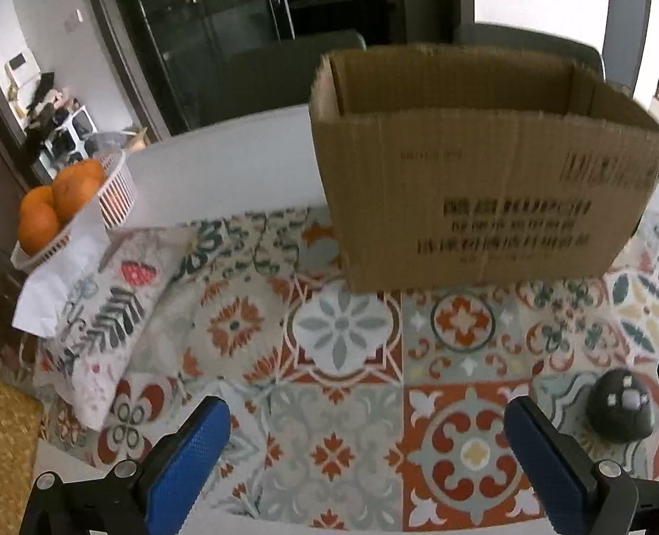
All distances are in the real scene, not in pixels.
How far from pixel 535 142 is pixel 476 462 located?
0.19 m

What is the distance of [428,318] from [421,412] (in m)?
0.07

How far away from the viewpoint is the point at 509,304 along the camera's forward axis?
231 mm

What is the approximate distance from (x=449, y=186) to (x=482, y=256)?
7.0 centimetres

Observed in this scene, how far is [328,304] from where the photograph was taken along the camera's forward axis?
0.27m

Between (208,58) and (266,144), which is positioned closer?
(266,144)

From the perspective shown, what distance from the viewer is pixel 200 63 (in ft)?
4.26

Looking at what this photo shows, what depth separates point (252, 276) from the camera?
303 mm

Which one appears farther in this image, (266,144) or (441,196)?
(266,144)

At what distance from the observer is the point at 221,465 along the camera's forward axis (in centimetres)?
19.7

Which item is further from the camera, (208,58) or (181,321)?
(208,58)

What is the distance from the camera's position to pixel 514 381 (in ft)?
0.63

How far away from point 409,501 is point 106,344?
26.6 cm

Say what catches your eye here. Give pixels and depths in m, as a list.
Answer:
- patterned cushion (110,310): 0.251 m
- brown cardboard box (485,175): 0.167 m
- grey button (631,397): 0.137 m

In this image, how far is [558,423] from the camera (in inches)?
6.50

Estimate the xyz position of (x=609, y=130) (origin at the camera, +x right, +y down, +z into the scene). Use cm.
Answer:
(15.0, -8.3, 12.5)

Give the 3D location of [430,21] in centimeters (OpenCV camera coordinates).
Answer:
(39.9, -111.6, 114.2)

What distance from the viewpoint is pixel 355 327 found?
247 mm
